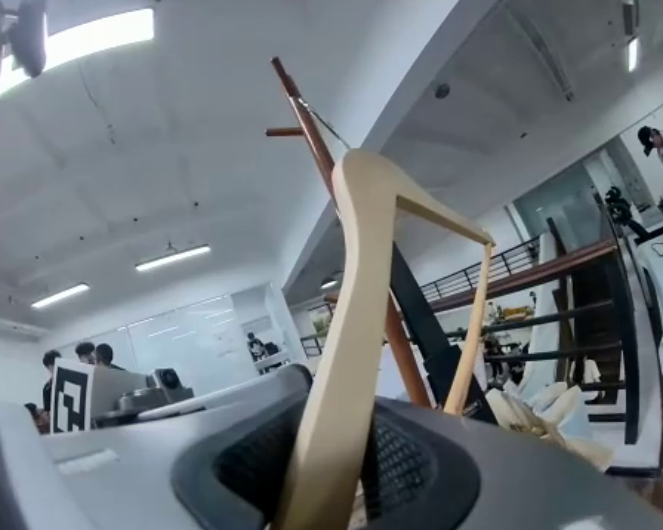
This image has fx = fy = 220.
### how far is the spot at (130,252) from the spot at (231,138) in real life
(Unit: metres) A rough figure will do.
3.2 meters

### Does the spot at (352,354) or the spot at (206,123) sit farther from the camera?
The spot at (206,123)

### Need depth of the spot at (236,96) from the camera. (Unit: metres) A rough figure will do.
2.1 meters

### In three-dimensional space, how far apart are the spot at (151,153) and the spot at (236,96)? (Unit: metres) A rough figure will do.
1.3 meters

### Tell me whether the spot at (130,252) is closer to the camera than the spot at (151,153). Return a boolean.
False

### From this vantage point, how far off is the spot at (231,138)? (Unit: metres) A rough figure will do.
2.6 meters

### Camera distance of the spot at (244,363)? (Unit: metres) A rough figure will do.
3.9 meters

